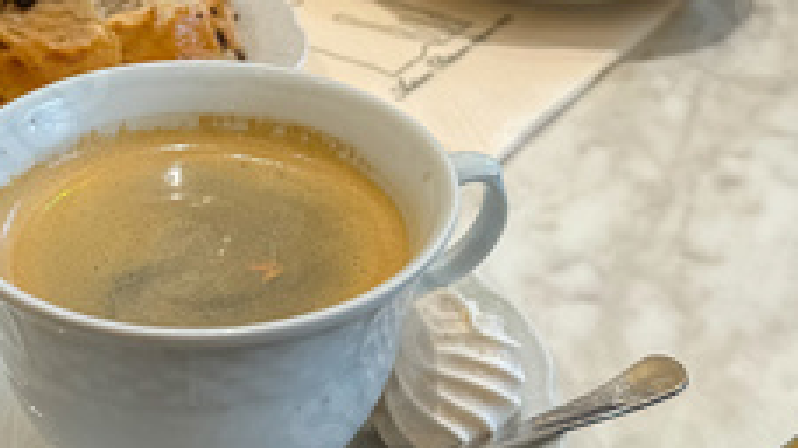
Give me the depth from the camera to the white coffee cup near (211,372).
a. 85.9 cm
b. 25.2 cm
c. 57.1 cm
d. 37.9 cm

d. 37.9 cm

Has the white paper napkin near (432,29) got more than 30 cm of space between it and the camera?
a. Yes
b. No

a. Yes

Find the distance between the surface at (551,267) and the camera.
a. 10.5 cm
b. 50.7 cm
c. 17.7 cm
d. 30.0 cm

b. 50.7 cm

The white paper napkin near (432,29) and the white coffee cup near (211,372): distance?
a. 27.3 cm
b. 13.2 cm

a. 27.3 cm

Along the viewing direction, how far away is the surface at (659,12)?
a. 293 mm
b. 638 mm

b. 638 mm

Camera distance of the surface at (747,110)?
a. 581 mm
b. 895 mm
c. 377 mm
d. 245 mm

a. 581 mm

